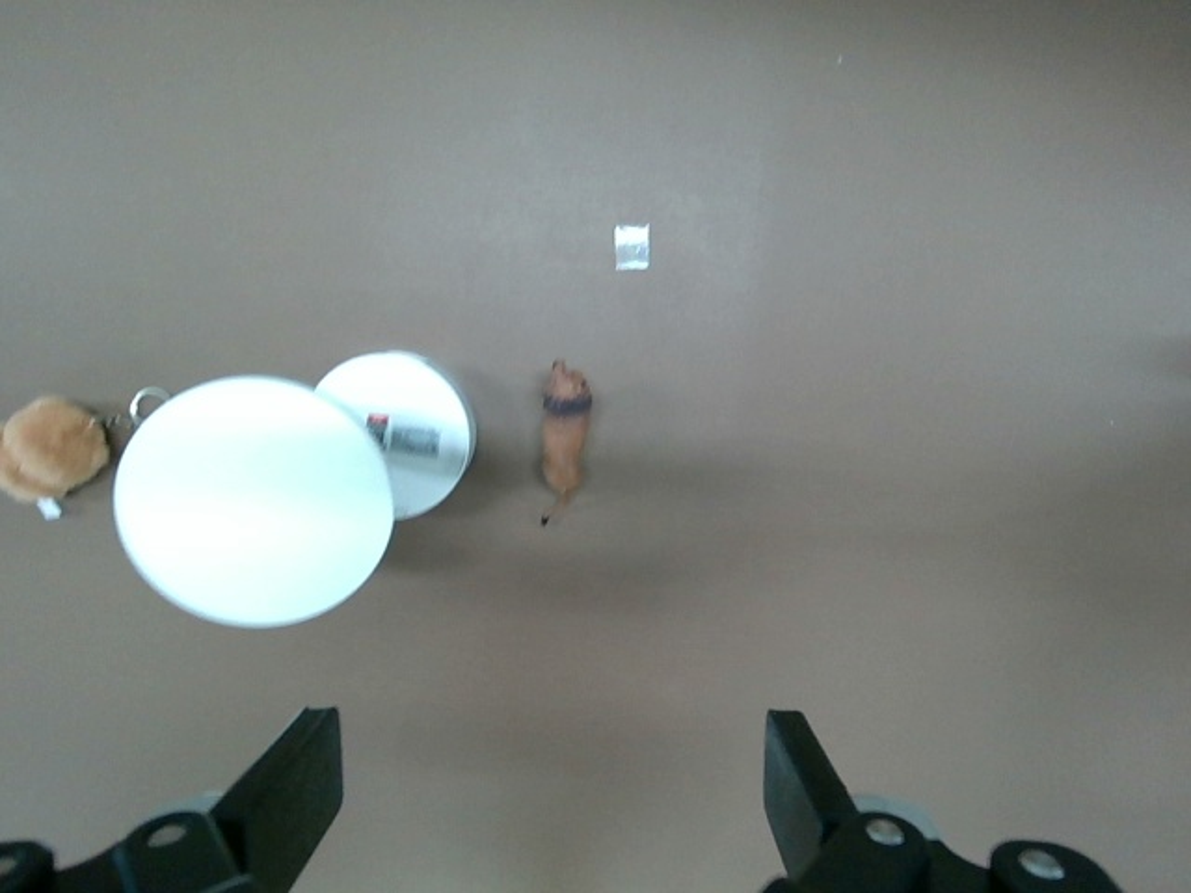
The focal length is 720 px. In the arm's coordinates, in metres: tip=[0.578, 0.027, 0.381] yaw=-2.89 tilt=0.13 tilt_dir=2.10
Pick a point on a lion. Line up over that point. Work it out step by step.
Lion: at (566, 423)
Where the gripper would land: (568, 443)
Error right in the picture ~ -0.001 m
Error up in the picture ~ 0.016 m
Picture right, in the arm's axes = (cos(yaw), sin(yaw)) = (cos(-2.89), sin(-2.89)) = (-0.969, -0.249)
Picture up, in the arm's axes = (-sin(yaw), cos(yaw)) = (0.249, -0.969)
Move = error right * picture right + error up * picture up = -0.001 * (-0.969, -0.249) + 0.016 * (0.249, -0.969) = (0.005, -0.015) m
Goal = tip + move = (0.578, 0.027) + (0.005, -0.015) = (0.583, 0.012) m
Length of the move = sqrt(0.005**2 + (-0.015)**2) = 0.016 m
Already lined up (within 0.02 m)? 0.016 < 0.02, so yes
